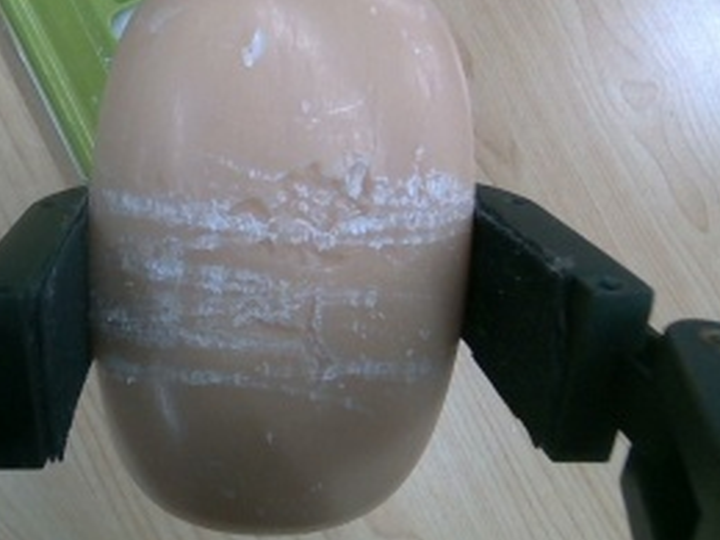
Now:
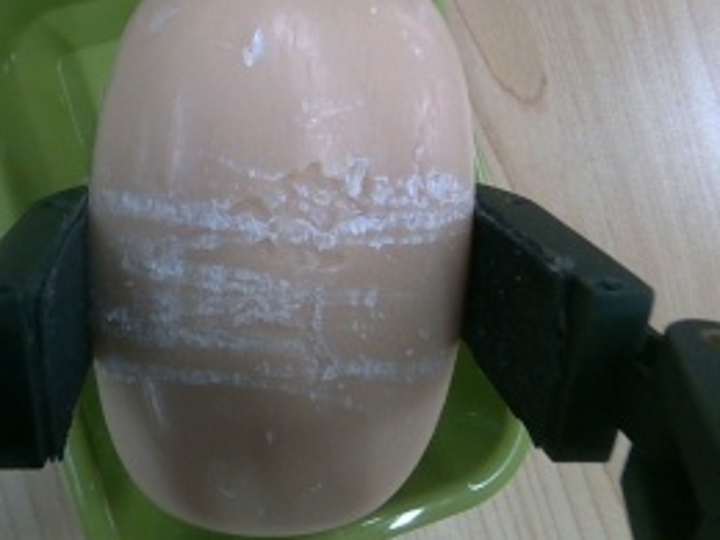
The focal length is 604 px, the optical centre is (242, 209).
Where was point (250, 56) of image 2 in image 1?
moved
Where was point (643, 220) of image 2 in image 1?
[501, 21]
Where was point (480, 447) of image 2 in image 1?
hidden
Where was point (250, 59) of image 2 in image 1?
moved
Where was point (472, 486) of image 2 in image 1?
hidden
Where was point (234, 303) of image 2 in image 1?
moved
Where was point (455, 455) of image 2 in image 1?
hidden
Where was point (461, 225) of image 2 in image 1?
on the gripper
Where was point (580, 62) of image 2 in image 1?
out of view
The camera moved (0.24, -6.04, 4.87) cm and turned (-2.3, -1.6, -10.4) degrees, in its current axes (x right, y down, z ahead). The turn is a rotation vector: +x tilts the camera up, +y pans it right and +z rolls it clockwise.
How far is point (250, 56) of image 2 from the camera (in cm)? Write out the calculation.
Same point in image 1: it moved, so can't triangulate
Depth by eye: about 6.9 cm
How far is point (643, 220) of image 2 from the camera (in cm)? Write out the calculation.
Same point in image 1: (501, 21)
Lens distortion: small
Without the rotation = (501, 21) rotated by (2.3, 1.6, 10.4) degrees = (557, 44)
Disparity in y = 44 - 220 = -176 px
Pixels from centre = 44 - 209 = -165 px
Depth = (focal length * move down - pixels from centre * move ahead) / disparity = (604 * (-6.04) - (-165) * 4.87) / (-176) = (-3648.16 - (-803.55)) / (-176) = -2844.61 / (-176) = 16.2 cm
